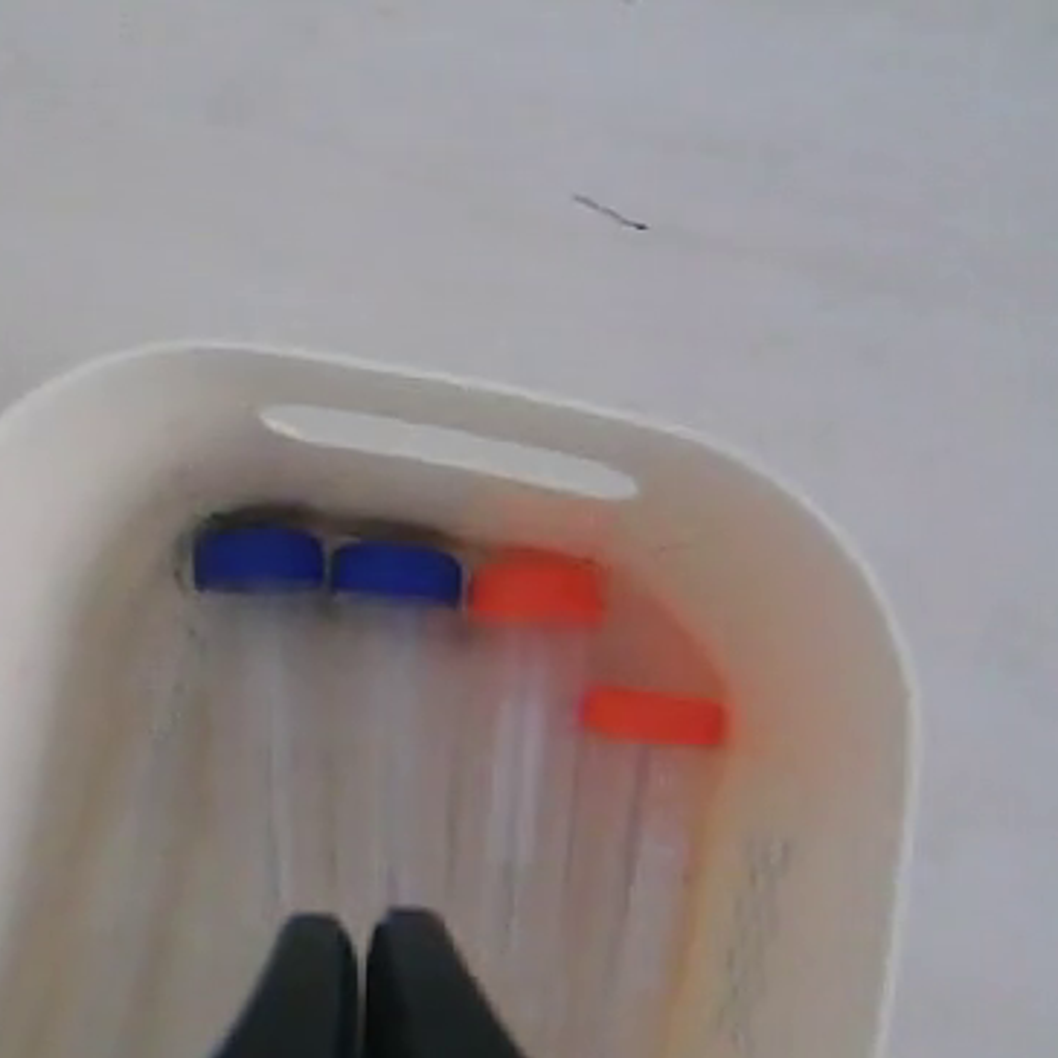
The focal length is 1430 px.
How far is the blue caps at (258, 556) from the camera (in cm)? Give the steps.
True span ~ 3.4 cm
Endpoints: (193, 556), (324, 556)
Apparent span = 324 - 193 = 131 px
Depth = focal length * true span / apparent span = 1430 * 3.4 / 131 = 37.1 cm
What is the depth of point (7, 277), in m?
0.403
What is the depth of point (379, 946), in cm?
11.1
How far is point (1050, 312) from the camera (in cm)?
38.1
